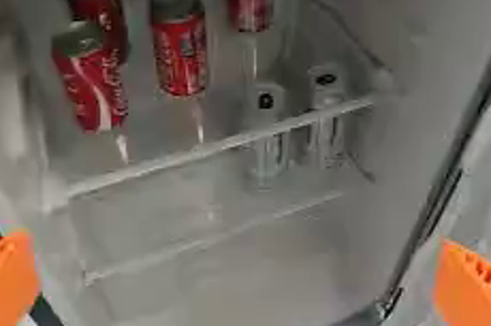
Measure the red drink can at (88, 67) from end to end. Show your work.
Actual span ≈ 10.9 cm
Edges: (72, 25), (111, 126)
Span in the image = √((111 - 72)² + (126 - 25)²) = 108 px
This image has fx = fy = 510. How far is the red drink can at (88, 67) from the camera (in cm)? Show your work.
Depth = focal length · actual span / span in the image = 510 · 10.9 / 108 = 51.5 cm
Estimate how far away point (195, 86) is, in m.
0.57
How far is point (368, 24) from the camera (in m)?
0.60
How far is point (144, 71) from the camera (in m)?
0.63
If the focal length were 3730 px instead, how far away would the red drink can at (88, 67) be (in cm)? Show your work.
Depth = focal length · actual span / span in the image = 3730 · 10.9 / 108 = 376.5 cm
